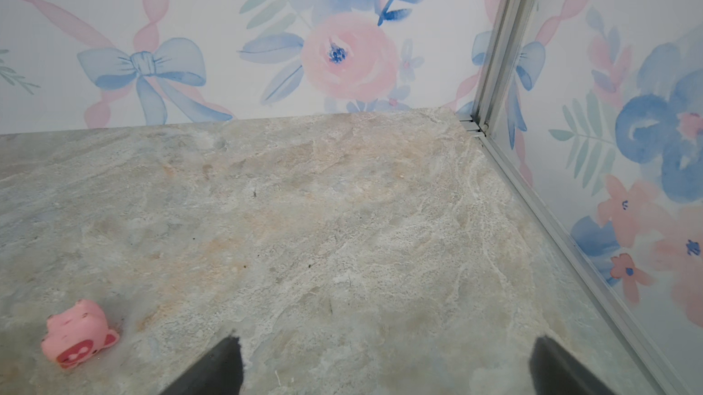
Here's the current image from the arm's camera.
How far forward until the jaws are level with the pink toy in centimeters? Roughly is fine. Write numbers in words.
Eight centimetres
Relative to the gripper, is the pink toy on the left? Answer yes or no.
Yes
